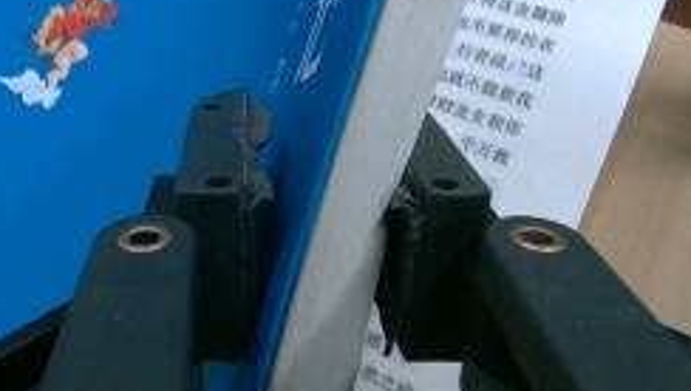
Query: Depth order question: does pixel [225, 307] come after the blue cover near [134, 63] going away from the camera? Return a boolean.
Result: false
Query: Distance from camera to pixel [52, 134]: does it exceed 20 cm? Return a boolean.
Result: false
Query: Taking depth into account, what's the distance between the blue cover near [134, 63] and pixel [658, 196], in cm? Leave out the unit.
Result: 26.4
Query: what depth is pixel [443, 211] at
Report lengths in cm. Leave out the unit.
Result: 8.0
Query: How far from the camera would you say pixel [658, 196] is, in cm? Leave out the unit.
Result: 31.4
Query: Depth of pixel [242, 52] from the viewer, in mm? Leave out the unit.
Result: 139
